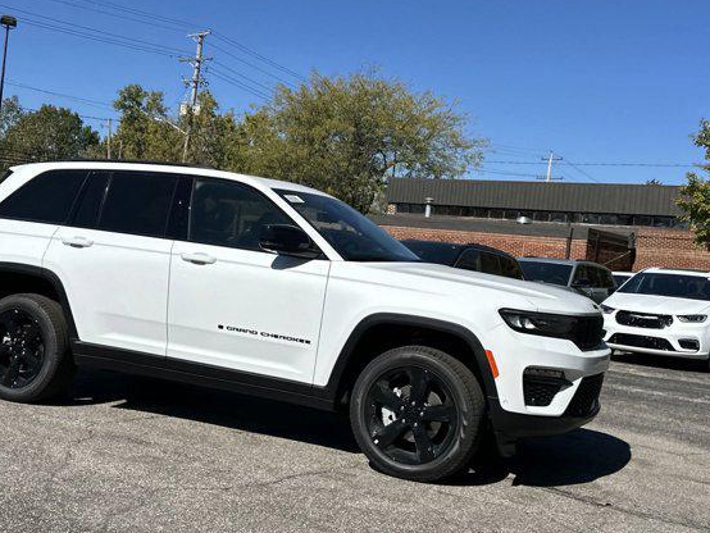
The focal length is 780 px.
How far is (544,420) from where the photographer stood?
451cm

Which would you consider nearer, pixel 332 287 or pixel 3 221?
pixel 332 287

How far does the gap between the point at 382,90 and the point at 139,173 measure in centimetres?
4624

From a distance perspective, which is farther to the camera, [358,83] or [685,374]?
[358,83]

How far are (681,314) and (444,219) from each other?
3485cm

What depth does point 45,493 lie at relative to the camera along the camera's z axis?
3920 millimetres

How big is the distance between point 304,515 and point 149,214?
2596 mm

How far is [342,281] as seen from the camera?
487 centimetres

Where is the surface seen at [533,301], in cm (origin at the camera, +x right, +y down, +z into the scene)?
(104, 21, 458)

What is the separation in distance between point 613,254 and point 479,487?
35.9 m

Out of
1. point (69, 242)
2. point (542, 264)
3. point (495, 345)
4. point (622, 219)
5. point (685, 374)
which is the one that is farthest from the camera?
point (622, 219)

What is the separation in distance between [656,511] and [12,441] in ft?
12.8

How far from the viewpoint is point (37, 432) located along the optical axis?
506 cm

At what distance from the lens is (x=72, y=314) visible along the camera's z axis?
18.4ft

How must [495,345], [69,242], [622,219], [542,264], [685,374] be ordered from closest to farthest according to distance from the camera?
1. [495,345]
2. [69,242]
3. [685,374]
4. [542,264]
5. [622,219]

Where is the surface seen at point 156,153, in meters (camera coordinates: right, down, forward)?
(-16.55, -9.48, 65.12)

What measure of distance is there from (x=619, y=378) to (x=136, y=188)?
278 inches

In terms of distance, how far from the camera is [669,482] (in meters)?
5.18

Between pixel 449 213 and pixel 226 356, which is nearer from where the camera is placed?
pixel 226 356

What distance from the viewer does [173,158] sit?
63.6 meters

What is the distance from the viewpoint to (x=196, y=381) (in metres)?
5.21

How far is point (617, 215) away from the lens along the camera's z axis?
1944 inches

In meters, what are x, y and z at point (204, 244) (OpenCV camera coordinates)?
(-1.02, -0.15, 5.27)
